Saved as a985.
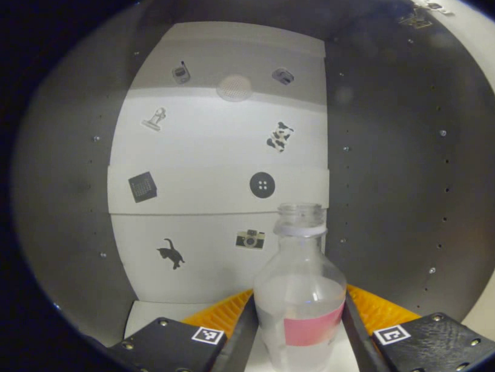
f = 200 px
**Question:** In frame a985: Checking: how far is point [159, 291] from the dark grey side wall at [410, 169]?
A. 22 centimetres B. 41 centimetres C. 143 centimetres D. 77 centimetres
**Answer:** B.

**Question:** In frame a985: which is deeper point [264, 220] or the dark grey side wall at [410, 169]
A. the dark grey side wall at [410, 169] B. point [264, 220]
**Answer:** B.

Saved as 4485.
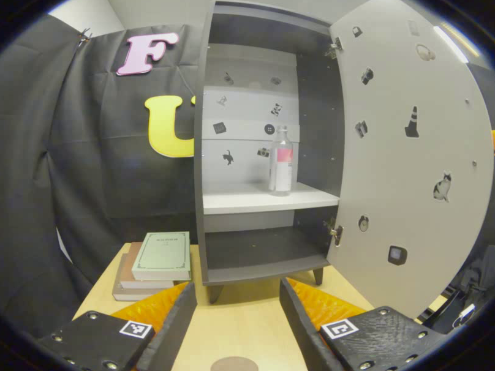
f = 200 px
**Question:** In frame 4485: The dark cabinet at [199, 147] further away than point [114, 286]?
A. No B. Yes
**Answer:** A.

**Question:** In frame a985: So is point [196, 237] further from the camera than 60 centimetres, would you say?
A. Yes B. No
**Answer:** B.

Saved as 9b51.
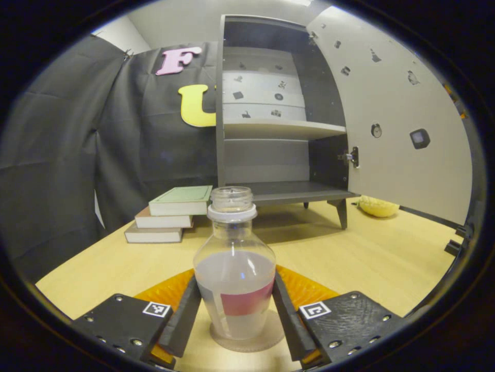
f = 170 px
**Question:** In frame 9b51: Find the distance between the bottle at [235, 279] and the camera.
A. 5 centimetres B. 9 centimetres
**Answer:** B.

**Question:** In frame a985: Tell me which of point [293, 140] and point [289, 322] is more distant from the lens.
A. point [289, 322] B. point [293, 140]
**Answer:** B.

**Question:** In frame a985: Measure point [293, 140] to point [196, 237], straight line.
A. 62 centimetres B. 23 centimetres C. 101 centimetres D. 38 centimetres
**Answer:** B.

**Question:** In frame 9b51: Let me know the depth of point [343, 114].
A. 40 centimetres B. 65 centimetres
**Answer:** A.

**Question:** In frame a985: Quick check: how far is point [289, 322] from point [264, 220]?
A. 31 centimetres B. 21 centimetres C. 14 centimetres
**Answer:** B.

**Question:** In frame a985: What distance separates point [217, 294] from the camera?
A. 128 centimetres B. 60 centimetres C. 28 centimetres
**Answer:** C.

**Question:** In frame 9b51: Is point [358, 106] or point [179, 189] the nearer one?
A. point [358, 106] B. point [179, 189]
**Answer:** A.

